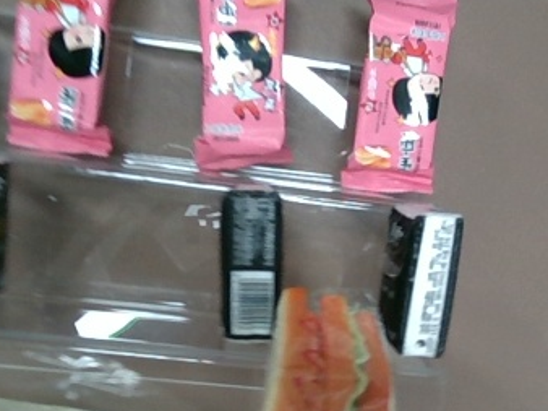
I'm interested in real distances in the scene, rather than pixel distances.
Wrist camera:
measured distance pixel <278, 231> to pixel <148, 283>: 6.8 in
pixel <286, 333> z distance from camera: 10.6 in
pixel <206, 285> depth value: 17.6 in
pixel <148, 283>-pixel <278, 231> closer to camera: Pixel <278, 231>
